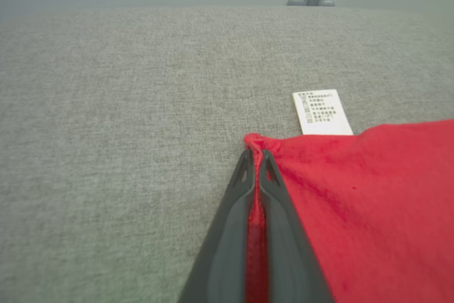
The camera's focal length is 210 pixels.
Judging by the image, how wide do you think the care label is? Tell me briefly.

Best guess: 2.7 cm.

Checking: how far is the care label from my camera right now? Answer in a sentence.

That's 11.0 cm.

